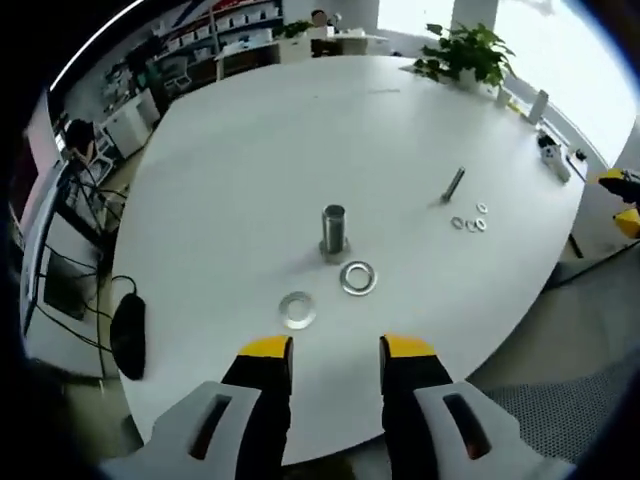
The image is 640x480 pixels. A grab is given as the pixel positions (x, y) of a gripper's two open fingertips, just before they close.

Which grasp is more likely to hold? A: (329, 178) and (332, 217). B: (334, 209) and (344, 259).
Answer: B

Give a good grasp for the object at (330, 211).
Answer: [[310, 229], [358, 235]]

